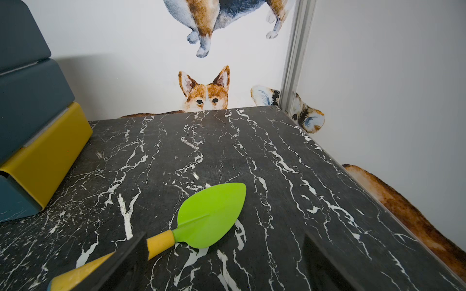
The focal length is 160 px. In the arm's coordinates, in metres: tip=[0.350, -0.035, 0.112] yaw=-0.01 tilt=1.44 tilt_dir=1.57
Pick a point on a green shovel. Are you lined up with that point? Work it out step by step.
Green shovel: pixel (209, 211)
Going straight down, the gripper lands: below the picture
Gap right in the picture ≈ -0.025 m
Gap up in the picture ≈ 0.086 m
Picture right, in the arm's axes = (cos(yaw), sin(yaw)) = (cos(-0.01), sin(-0.01)) = (1.000, -0.010)
Picture up, in the arm's axes = (-sin(yaw), cos(yaw)) = (0.010, 1.000)
Move = gap right · picture right + gap up · picture up = -0.025 · (1.000, -0.010) + 0.086 · (0.010, 1.000) = (-0.024, 0.086) m
New position = tip + move = (0.350, -0.035) + (-0.024, 0.086) = (0.326, 0.051) m
Distance to move = √((-0.024)² + 0.086²) = 0.089 m
Lined up (within 0.02 m)? 0.089 ≥ 0.02, so no
